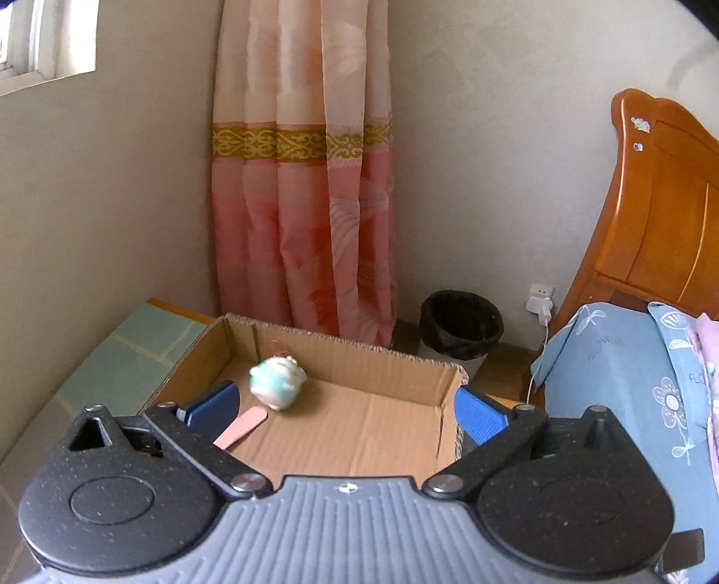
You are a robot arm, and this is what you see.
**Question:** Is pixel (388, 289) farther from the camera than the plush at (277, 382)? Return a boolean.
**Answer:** True

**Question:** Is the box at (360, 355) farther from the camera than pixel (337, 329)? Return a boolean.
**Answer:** False

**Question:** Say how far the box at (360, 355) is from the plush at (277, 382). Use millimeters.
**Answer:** About 83 mm.

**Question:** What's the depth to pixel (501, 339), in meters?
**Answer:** About 1.121 m.

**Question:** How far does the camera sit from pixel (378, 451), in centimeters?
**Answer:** About 29.1 cm.

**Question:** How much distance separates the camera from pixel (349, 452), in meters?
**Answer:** About 0.289 m.

